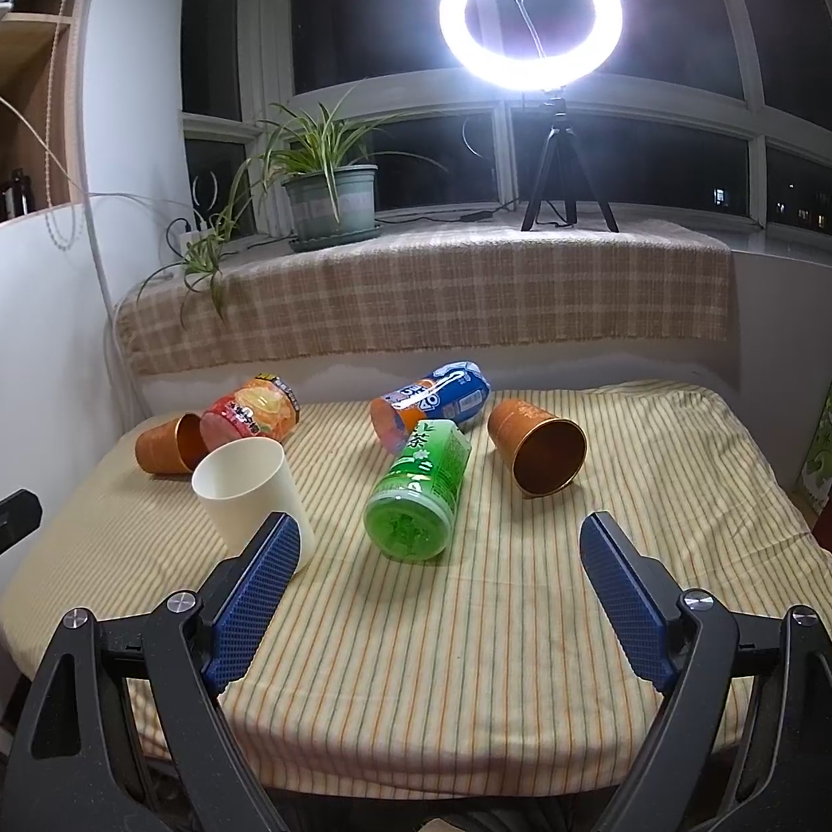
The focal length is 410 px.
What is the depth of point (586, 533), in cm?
10.7
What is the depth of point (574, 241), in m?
0.44
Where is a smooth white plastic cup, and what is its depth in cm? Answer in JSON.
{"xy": [241, 463], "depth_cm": 30.0}
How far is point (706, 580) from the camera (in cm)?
23.6
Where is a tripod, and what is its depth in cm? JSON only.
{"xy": [561, 143], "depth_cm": 46.4}
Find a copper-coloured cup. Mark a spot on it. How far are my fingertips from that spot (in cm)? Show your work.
Where the fingertips would meet: at (443, 519), depth ≈ 12.9 cm
Copper-coloured cup: at (543, 445), depth ≈ 37.1 cm
Ahead = object depth - fingertip depth = 37.1 - 12.9 = 24.2 cm
Right of the fingertips ≈ 9.4 cm
Down from the fingertips ≈ 0.1 cm
Straight-line distance = √(ahead² + right² + down²) = √(24.2² + 9.4² + 0.1²) = 26.0 cm
